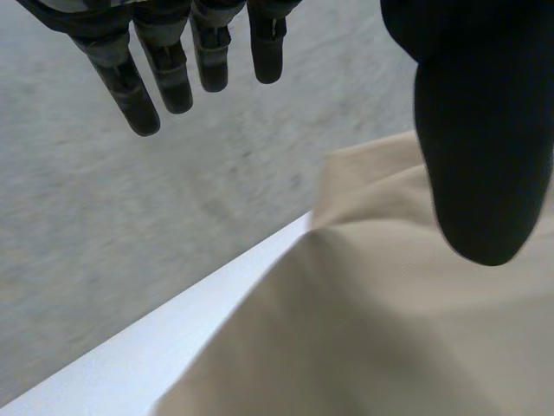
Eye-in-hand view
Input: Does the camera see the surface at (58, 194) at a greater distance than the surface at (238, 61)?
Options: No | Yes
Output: No
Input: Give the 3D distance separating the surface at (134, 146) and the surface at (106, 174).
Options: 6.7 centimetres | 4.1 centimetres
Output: 6.7 centimetres
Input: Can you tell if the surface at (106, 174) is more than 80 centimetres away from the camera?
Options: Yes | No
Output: No
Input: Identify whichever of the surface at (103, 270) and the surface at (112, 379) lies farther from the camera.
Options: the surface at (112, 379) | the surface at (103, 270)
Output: the surface at (103, 270)
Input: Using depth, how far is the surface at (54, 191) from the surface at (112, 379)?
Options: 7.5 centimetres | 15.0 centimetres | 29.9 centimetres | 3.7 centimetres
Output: 29.9 centimetres
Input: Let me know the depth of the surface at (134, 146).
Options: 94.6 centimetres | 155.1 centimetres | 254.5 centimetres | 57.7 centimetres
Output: 57.7 centimetres
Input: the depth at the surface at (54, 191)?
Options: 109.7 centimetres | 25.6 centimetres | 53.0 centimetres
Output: 53.0 centimetres
